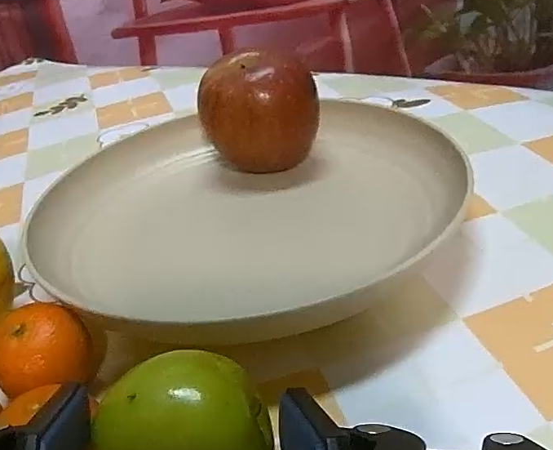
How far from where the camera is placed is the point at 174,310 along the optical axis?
0.23 m

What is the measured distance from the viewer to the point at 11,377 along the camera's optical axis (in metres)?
0.19

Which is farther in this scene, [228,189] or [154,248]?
[228,189]

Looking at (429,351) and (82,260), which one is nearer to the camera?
(429,351)

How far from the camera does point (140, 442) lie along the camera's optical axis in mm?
123

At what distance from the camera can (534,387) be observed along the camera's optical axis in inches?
7.10

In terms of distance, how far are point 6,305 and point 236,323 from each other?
0.353 ft

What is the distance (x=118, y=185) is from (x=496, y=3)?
920 millimetres

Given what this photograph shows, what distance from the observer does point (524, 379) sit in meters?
0.18

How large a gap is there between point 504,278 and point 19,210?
266 mm

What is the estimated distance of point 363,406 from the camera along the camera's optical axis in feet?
0.61

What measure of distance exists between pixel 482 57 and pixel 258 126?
0.89 meters

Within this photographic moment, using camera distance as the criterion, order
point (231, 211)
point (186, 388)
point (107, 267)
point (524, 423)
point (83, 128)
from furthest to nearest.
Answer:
point (83, 128) > point (231, 211) > point (107, 267) > point (524, 423) > point (186, 388)

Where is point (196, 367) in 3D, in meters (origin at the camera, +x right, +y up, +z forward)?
(-0.018, -0.032, 0.134)

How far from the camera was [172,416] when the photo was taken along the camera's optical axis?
12.4 centimetres

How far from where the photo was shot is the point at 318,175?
30.5cm

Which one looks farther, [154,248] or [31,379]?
[154,248]

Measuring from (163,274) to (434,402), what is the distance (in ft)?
0.42

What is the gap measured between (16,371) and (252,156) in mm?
160

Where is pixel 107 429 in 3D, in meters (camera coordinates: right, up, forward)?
(-0.037, -0.046, 0.127)

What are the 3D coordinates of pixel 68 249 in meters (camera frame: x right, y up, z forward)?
(-0.095, -0.011, 0.268)

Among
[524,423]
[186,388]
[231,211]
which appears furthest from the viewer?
[231,211]

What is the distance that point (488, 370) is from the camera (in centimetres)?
19.1
